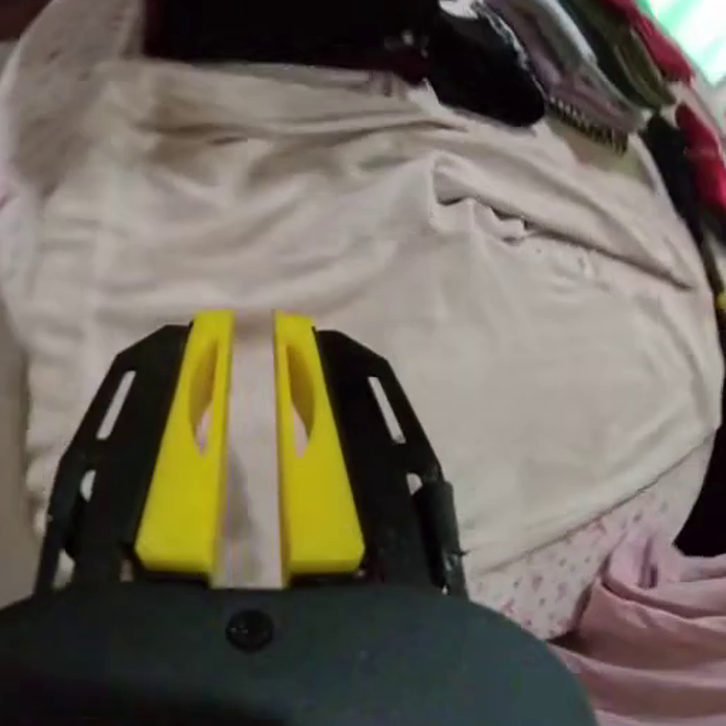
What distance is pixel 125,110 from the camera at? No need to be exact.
Close to 0.31m.
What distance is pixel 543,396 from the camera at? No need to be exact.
Close to 0.42m.
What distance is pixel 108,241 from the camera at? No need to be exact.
Close to 0.27m.
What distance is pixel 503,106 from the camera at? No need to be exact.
Close to 0.55m.
